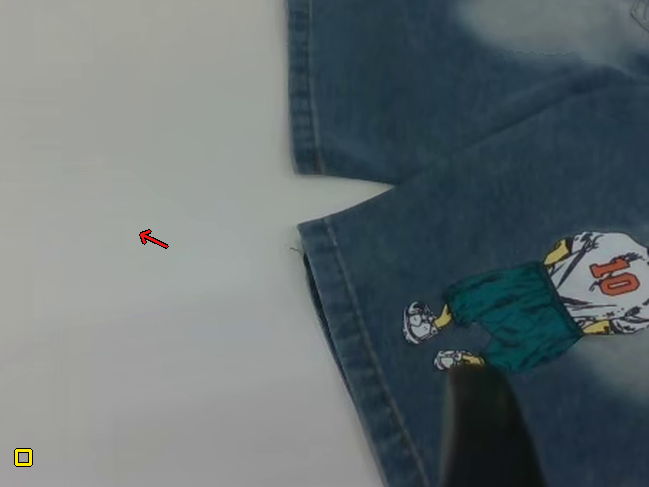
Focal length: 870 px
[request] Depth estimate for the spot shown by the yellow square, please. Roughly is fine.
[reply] 0.45 m.
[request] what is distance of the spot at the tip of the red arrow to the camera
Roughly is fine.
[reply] About 0.53 m.
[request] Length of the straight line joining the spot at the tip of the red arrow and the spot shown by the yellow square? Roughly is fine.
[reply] About 0.15 m apart.
